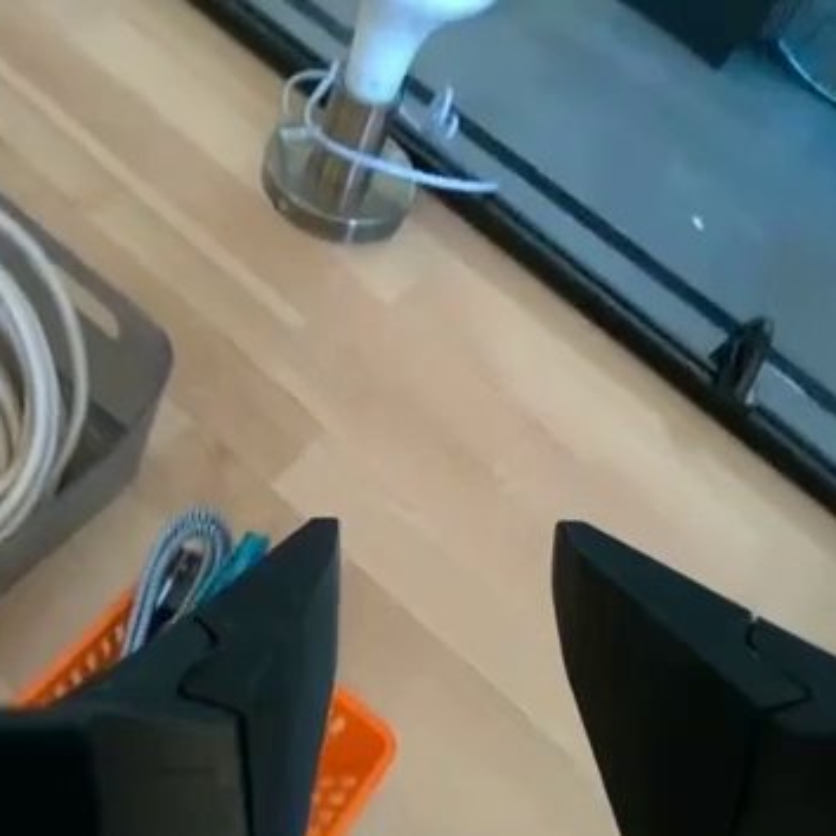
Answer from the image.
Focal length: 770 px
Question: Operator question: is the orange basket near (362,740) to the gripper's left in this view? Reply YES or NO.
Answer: YES

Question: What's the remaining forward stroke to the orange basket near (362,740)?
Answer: about 4.9 inches

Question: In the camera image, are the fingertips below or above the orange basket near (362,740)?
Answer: above

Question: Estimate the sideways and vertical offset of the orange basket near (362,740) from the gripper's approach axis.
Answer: 0.7 inches to the left and 5.9 inches down

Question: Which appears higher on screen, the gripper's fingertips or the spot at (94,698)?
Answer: the gripper's fingertips

